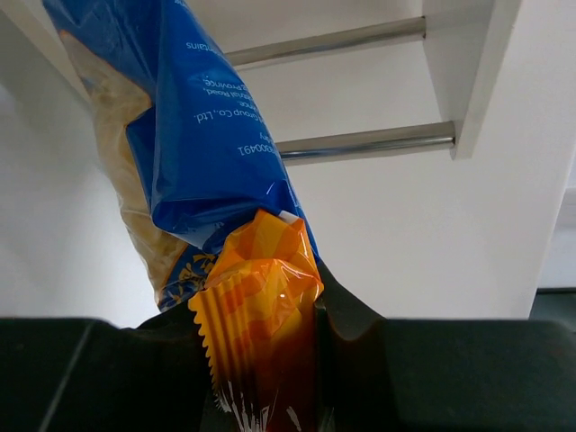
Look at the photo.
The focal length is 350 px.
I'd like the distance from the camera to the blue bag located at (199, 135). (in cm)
Its depth is about 10.9 centimeters.

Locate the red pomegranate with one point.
I don't see any red pomegranate in this image.

